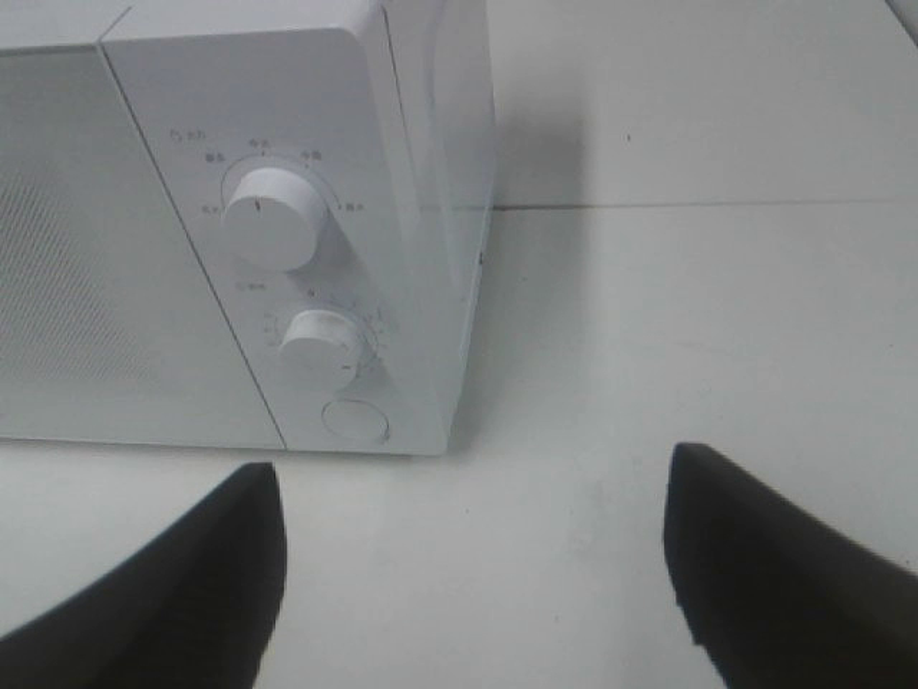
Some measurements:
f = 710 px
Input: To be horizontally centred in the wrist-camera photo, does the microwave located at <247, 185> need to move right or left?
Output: Right.
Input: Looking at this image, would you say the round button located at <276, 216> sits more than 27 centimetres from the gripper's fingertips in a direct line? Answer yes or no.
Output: No.
